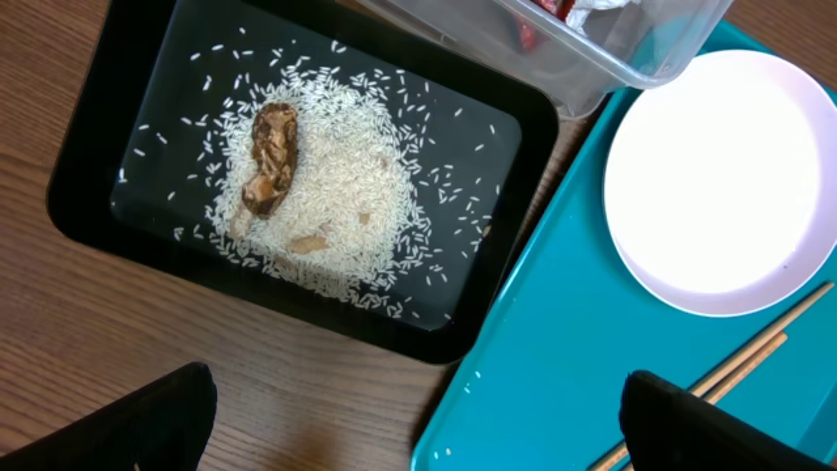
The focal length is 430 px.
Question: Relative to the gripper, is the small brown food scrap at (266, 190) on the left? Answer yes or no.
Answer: yes

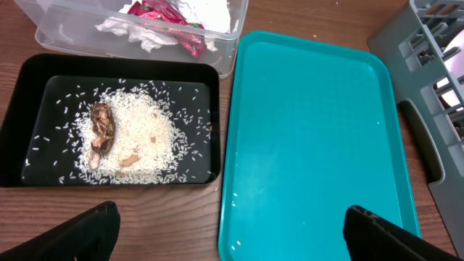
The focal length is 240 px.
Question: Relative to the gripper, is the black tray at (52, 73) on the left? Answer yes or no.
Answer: yes

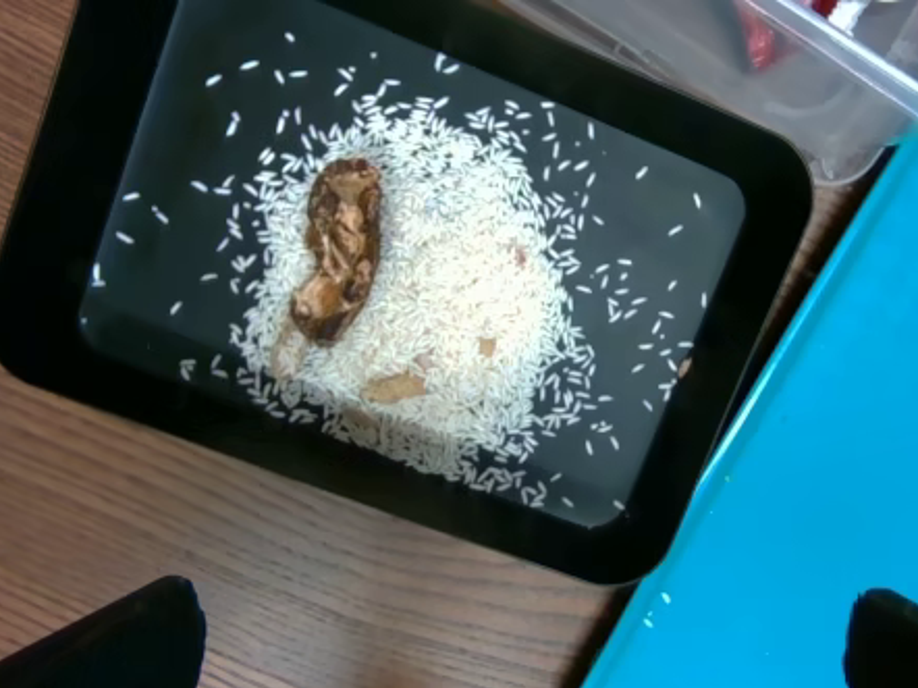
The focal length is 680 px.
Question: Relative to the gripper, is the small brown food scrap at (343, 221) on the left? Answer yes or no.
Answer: yes

